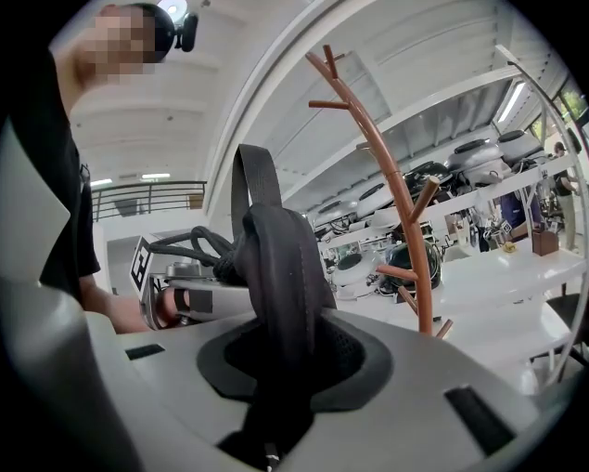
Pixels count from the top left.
Q: Seen from the camera, which is farther off, the spot at <220, 177> or the wider padded strap at pixel <281, 268>?
A: the spot at <220, 177>
Q: Seen from the camera, which is farther off, the spot at <343, 111> or the spot at <184, 209>?
A: the spot at <184, 209>
Q: Seen from the camera, which is farther off, the spot at <328, 150> or the spot at <227, 336>?
A: the spot at <328, 150>
Q: Seen from the camera, which is farther off, the spot at <213, 207> or the spot at <337, 161>?
A: the spot at <213, 207>
Q: How far apart are the wider padded strap at pixel <281, 268> and the spot at <220, 177> in real space, point to point? Give it in m.
A: 2.50 m
Q: The spot at <184, 209> is how far from the spot at <213, 207>? Give it in m.
A: 1.35 m
